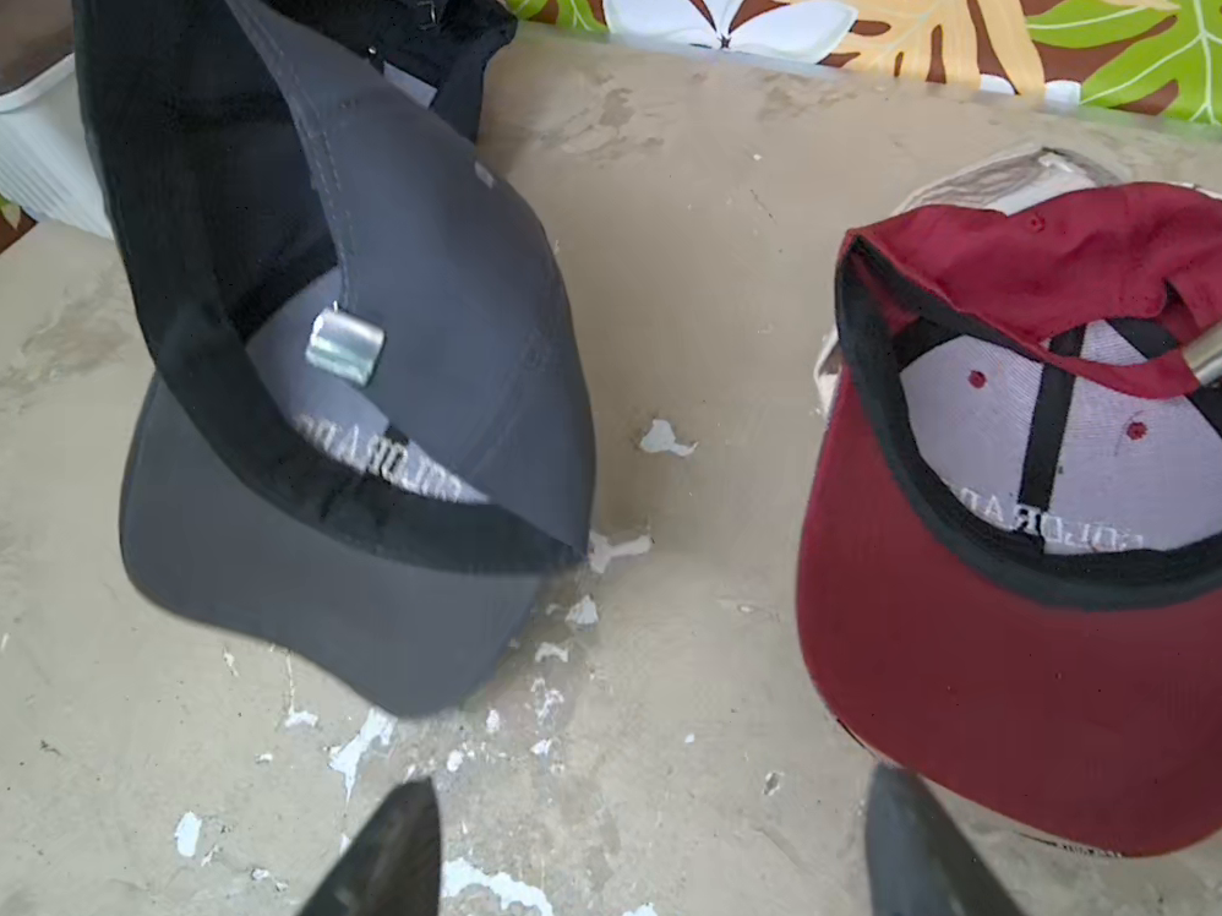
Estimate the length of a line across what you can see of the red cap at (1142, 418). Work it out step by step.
Physical size: about 23.7 cm
Edges: (1084, 845), (1174, 186)
Apparent size = sqrt((1174 - 1084)^2 + (845 - 186)^2) = 665 px
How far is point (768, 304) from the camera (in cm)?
49.8
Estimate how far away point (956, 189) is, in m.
0.37
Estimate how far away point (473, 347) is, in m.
0.28
